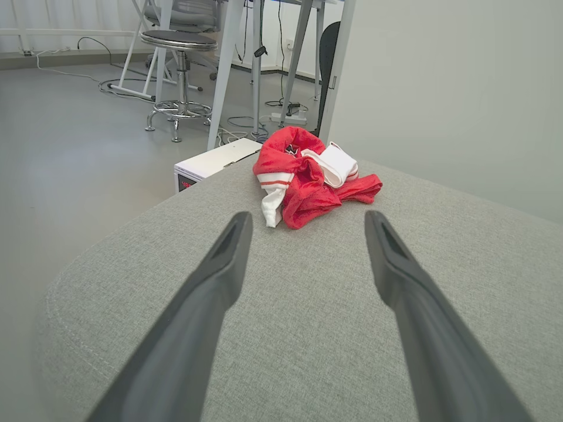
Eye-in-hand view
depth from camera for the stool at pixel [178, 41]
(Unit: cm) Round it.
Roughly 116 cm.
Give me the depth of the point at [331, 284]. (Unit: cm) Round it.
Roughly 28 cm.
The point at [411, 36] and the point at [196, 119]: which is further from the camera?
The point at [196, 119].
